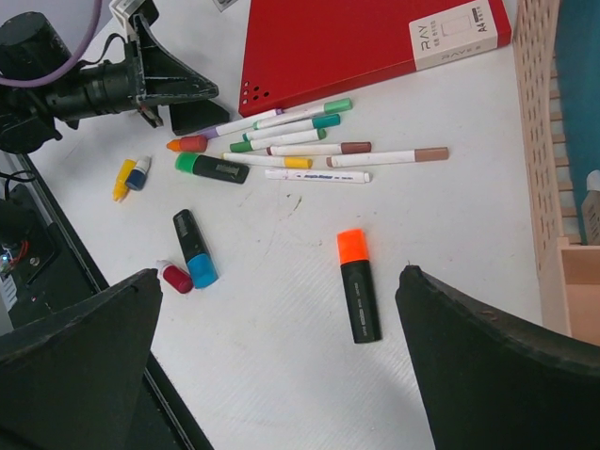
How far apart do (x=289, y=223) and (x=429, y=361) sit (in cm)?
32.8

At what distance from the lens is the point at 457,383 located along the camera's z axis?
0.333ft

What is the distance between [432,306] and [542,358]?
47 mm

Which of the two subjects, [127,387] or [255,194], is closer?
[127,387]

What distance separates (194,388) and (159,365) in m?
0.059

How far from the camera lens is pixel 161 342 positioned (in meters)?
0.445

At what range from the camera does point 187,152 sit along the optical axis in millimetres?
524

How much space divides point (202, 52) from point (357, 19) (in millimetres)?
251

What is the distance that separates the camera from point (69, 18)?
30.39 inches

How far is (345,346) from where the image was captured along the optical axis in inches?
14.59

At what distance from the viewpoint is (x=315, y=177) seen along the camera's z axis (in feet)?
1.455

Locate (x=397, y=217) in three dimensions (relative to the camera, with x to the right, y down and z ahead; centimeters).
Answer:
(9.4, -0.7, 39.9)

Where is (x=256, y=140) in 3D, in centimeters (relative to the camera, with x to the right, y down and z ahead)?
(-5.3, -10.2, 49.1)

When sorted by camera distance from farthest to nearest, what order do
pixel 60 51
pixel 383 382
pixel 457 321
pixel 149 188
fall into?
pixel 149 188
pixel 60 51
pixel 383 382
pixel 457 321

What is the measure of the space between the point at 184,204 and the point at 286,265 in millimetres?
173

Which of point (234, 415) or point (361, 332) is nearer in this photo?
point (361, 332)

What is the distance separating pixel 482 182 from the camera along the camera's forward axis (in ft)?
1.248

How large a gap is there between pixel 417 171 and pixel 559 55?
6.55 inches

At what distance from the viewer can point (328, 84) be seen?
46.8 centimetres

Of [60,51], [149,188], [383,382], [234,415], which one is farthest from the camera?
[149,188]

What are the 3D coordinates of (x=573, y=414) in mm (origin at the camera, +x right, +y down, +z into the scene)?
(41, 29, 62)

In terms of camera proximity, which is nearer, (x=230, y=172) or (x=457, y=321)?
(x=457, y=321)

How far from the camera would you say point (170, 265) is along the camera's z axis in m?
0.468
